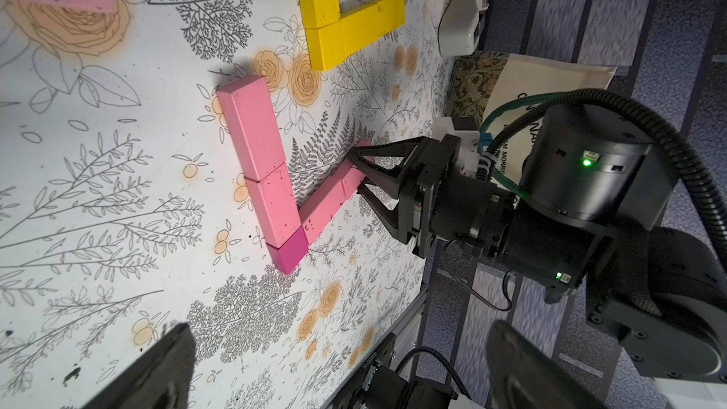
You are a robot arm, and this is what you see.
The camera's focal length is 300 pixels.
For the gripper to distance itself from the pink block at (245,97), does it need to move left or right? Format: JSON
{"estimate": "right"}
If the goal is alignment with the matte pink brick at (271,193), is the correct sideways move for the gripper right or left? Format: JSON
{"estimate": "left"}
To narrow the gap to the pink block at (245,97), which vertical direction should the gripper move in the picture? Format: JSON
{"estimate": "up"}
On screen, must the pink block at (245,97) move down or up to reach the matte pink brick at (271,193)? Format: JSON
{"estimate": "down"}
